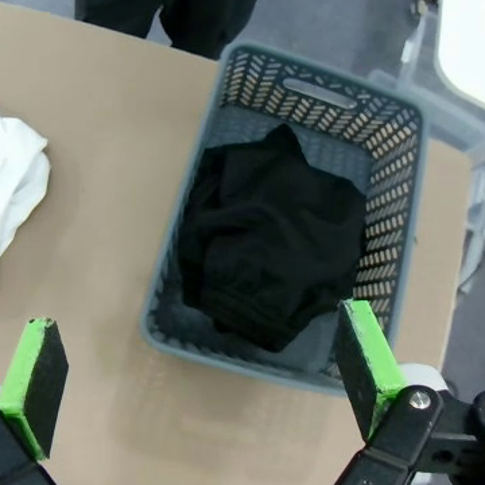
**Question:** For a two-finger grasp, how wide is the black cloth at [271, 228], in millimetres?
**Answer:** 162 millimetres

